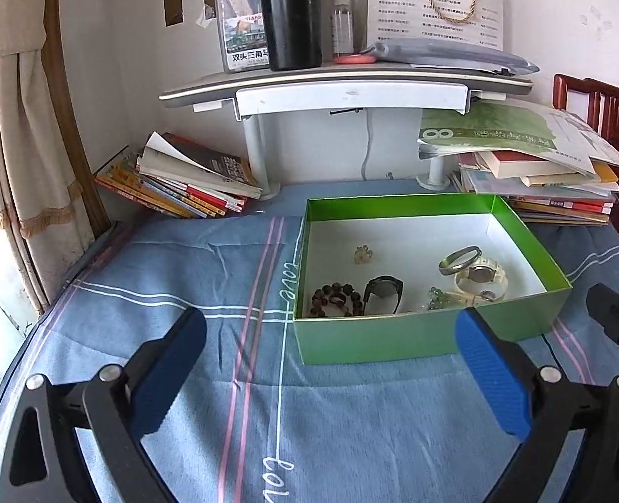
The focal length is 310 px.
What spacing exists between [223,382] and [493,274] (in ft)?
1.060

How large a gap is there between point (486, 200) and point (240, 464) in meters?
0.438

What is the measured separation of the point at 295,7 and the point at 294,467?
1.481 ft

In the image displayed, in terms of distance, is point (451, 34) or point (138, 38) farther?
point (138, 38)

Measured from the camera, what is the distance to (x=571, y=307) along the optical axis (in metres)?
0.277

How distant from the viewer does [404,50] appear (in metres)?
0.293

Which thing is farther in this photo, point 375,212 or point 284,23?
point 375,212

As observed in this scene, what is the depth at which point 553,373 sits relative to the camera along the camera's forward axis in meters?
0.062

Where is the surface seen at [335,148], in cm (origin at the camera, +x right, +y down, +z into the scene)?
(5.3, -21.1, 60.3)

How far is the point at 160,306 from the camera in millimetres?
363

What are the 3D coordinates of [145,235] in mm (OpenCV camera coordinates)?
(-302, -23, 508)

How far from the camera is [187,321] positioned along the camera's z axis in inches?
3.94

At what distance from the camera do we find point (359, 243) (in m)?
0.434

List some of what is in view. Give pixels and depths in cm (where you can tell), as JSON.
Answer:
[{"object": "black tumbler", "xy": [291, 5], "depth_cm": 26.0}, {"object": "small gold-ish trinket", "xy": [363, 254], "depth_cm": 39.5}, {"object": "cream-white watch", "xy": [482, 278], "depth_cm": 33.1}, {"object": "black watch", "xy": [383, 295], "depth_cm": 34.4}, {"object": "little raised shelf", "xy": [350, 80], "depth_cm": 27.2}, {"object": "dark bead bracelet", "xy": [332, 300]}]

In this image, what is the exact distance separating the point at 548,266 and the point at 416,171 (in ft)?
1.365

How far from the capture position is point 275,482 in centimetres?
19.8

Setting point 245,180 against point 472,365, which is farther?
point 245,180

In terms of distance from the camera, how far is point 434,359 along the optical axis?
277 mm
